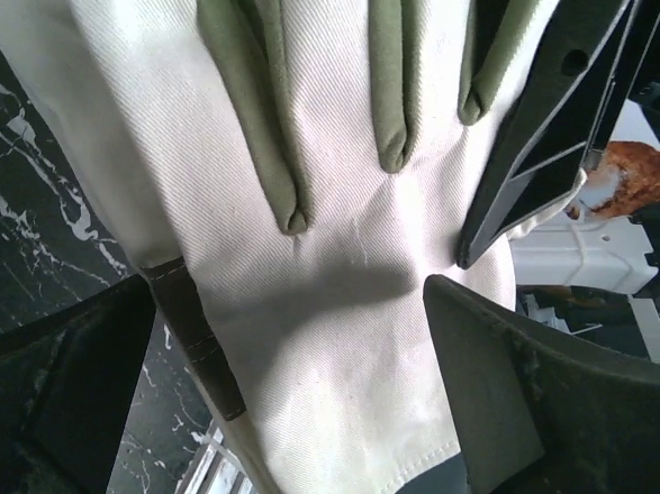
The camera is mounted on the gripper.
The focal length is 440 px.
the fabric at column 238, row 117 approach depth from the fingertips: 0.007 metres.
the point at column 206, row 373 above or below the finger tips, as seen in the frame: Below.
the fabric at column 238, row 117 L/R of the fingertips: Left.
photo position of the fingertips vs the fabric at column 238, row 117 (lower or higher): Lower.
